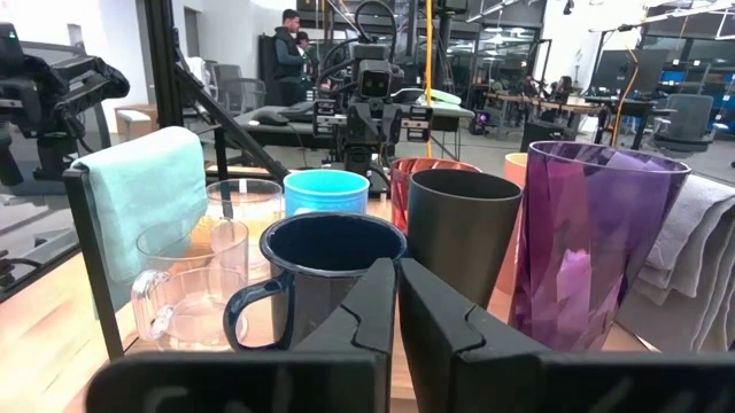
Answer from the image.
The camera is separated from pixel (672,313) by 27.2cm.
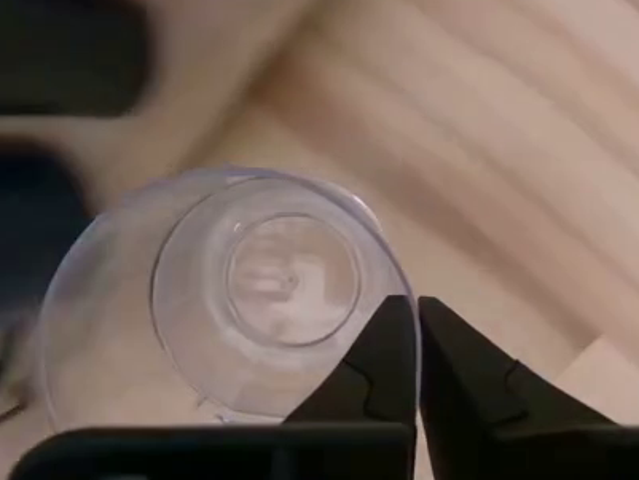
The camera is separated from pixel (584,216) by 22.7cm.
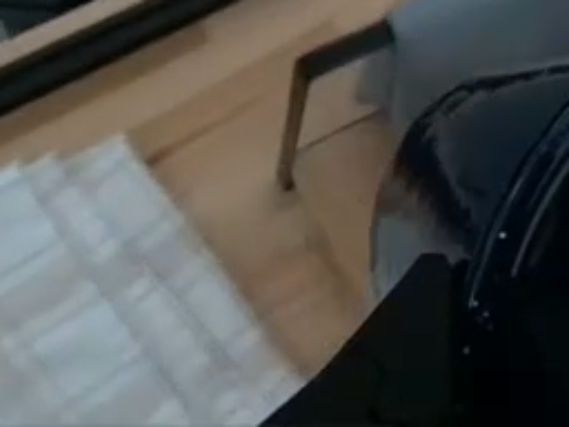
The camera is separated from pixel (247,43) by 45.7cm.
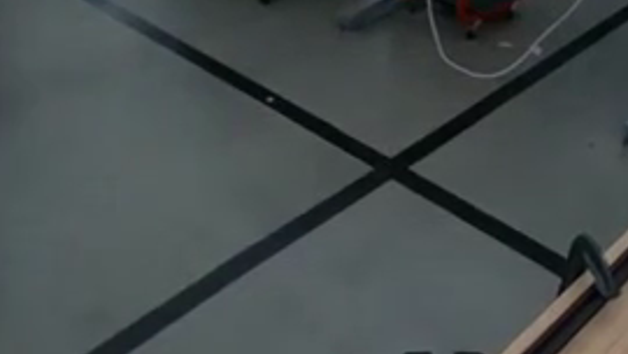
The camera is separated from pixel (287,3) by 342.3cm.
